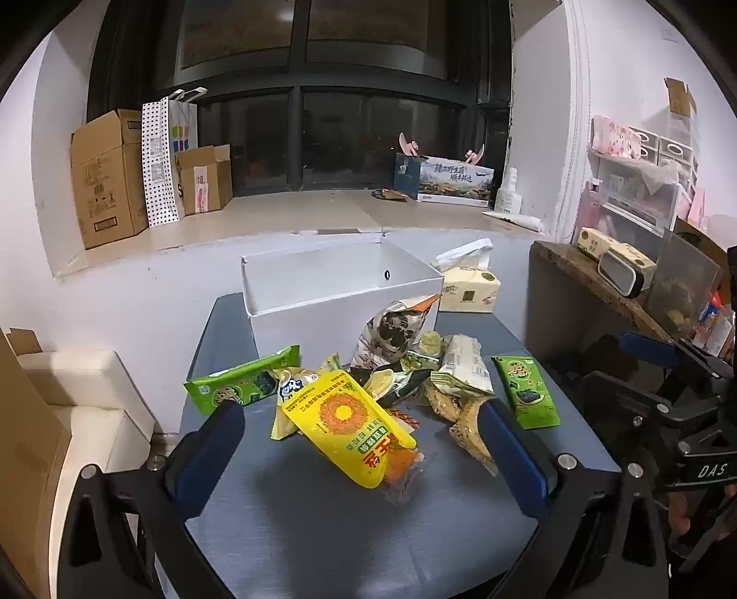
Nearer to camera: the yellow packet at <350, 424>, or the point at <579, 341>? The yellow packet at <350, 424> is closer.
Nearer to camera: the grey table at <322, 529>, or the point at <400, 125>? The grey table at <322, 529> is closer.
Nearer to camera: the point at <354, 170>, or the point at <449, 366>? The point at <449, 366> is closer.
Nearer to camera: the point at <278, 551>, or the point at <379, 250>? The point at <278, 551> is closer.
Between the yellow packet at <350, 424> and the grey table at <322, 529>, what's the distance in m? Somewhere around 0.117 m.
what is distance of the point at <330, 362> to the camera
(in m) That's 0.344 m.
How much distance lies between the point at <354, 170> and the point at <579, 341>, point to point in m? Roughly 1.293 m in a straight line.
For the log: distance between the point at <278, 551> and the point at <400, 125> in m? It's about 1.260 m.
